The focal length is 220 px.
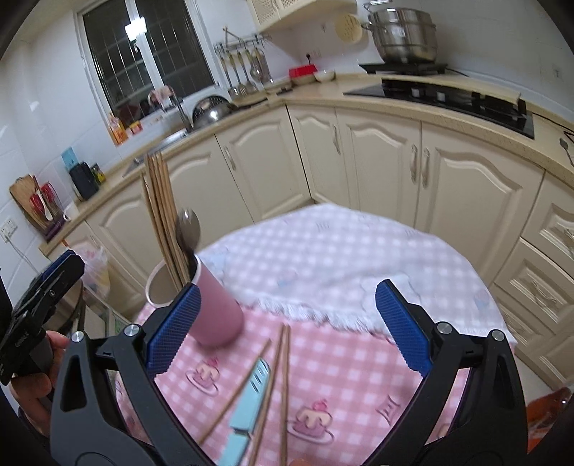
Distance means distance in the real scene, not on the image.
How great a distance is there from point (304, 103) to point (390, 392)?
3.698 feet

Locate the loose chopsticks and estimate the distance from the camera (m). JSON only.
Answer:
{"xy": [283, 387], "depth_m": 0.192}

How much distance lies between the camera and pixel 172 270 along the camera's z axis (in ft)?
0.776

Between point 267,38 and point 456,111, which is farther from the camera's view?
point 267,38

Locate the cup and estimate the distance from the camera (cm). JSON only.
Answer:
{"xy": [211, 311], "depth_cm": 22.2}

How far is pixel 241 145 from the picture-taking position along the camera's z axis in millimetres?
1123

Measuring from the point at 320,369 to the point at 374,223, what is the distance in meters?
0.236

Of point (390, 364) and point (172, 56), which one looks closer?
point (390, 364)

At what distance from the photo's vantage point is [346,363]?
20.0 cm

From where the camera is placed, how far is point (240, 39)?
48.46 inches

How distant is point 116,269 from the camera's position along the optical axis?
3.303ft

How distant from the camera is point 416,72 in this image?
545mm

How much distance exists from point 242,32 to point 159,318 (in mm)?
1878

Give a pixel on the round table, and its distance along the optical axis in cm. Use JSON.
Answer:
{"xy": [358, 250], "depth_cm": 31.2}

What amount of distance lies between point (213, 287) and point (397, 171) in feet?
2.437

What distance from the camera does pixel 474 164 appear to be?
0.434 m

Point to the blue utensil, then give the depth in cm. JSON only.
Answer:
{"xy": [248, 401], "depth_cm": 18.3}

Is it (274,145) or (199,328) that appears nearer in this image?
(199,328)

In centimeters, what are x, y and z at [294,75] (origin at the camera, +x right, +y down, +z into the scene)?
(4.2, -111.0, 143.7)

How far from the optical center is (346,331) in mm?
229

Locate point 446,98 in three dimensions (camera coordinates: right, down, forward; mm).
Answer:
(496, -386, 488)
